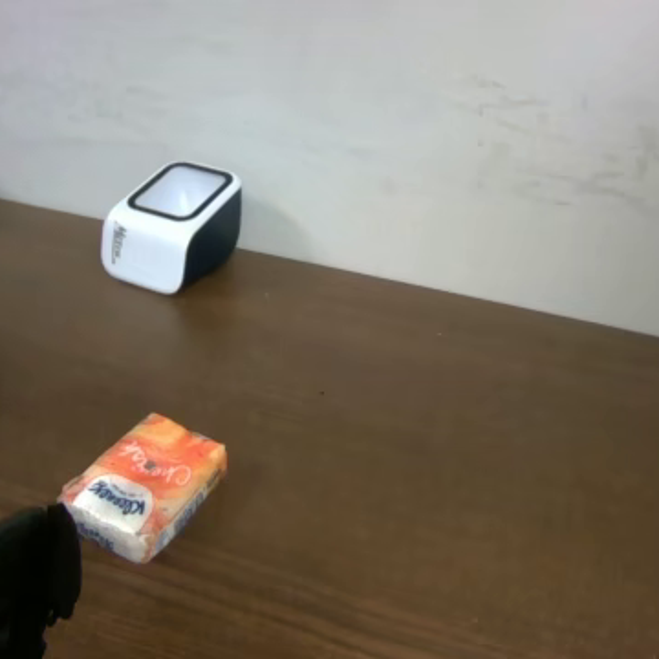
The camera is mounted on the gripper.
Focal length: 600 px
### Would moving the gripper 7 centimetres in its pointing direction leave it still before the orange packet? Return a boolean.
true

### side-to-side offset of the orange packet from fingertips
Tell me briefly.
About 11.0 centimetres to the left, I think.

